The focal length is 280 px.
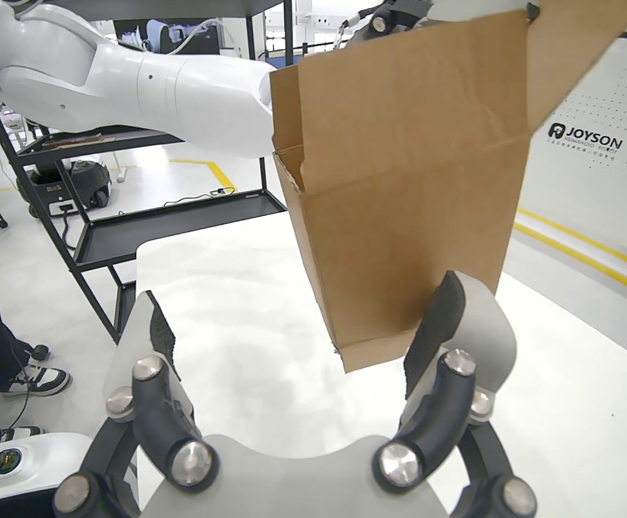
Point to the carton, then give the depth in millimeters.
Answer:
(409, 198), 92 millimeters

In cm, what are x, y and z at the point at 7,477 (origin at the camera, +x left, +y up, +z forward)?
(49.0, -35.0, 38.8)

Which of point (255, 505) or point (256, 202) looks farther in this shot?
point (256, 202)

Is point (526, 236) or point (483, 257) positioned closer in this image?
point (483, 257)

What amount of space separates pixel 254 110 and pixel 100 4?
0.71m

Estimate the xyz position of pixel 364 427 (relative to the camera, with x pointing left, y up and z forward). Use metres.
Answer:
(-0.050, -0.173, 0.284)

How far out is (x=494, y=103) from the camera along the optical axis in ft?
0.28

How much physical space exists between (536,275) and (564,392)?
1.79 metres

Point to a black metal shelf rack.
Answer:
(165, 211)

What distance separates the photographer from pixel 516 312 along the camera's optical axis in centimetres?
41.9

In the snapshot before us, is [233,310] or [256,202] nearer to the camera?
[233,310]

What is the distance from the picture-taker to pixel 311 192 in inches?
3.42

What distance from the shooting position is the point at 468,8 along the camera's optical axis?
127mm

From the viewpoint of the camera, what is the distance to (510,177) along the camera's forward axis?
0.325ft

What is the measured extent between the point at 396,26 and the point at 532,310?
0.44 meters

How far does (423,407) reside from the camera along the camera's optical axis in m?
0.07

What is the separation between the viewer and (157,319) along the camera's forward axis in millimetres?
98

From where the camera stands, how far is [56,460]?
0.43m

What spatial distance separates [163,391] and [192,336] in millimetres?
322
